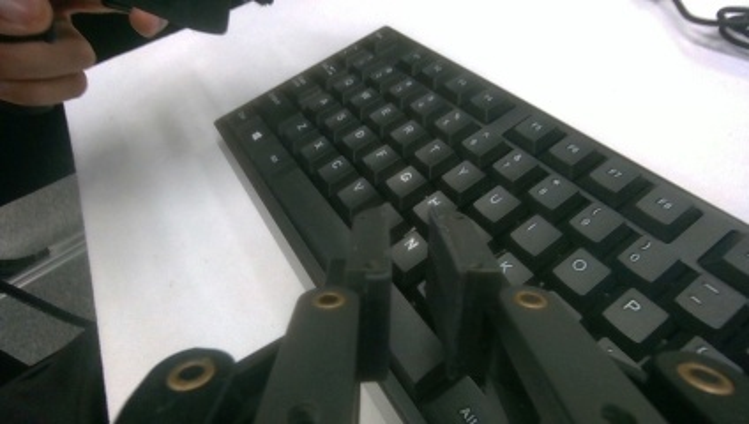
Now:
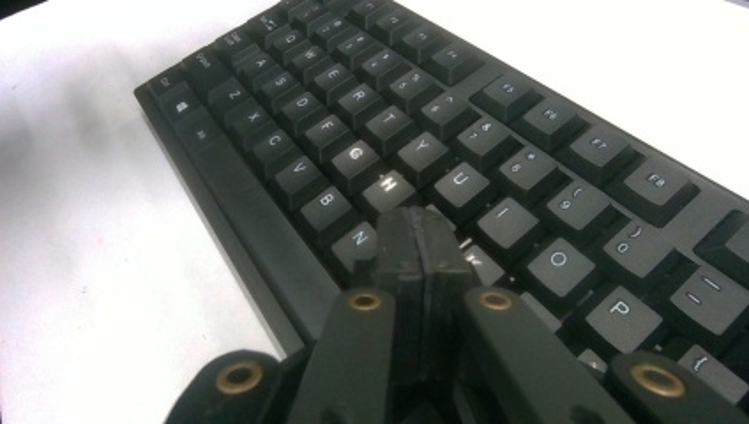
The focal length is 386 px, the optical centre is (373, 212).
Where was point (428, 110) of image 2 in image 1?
[467, 143]
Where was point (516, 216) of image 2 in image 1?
[543, 230]
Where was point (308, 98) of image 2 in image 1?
[364, 130]
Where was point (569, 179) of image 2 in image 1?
[589, 201]
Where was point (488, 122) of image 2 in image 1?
[519, 154]
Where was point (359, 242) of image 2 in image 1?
[410, 248]
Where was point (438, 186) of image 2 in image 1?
[477, 204]
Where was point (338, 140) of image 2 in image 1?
[391, 166]
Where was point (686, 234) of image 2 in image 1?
[690, 248]
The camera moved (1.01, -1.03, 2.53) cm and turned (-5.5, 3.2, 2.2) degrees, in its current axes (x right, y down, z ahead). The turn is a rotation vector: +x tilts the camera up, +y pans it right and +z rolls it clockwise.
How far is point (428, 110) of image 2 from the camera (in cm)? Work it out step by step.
In image 1: (467, 143)
Lens distortion: small
Corrected for the turn = (467, 143) rotated by (5.5, -3.2, -2.2) degrees = (443, 102)
Parallax in x = 443 - 428 = 15 px
Pixels from centre = 443 - 373 = 70 px
Depth = (focal length * move right - pixels from centre * move ahead) / parallax = (386 * 1.01 - 70 * 2.53) / 15 = (389.86 - 177.1) / 15 = 212.76 / 15 = 14.2 cm
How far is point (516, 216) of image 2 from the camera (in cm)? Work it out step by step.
In image 1: (543, 230)
Lens distortion: small
Corrected for the turn = (543, 230) rotated by (5.5, -3.2, -2.2) degrees = (518, 187)
Parallax in y = 187 - 216 = -29 px
Pixels from centre = 187 - 212 = -25 px
Depth = (focal length * move down - pixels from centre * move ahead) / parallax = (386 * (-1.03) - (-25) * 2.53) / (-29) = (-397.58 - (-63.25)) / (-29) = -334.33 / (-29) = 11.5 cm
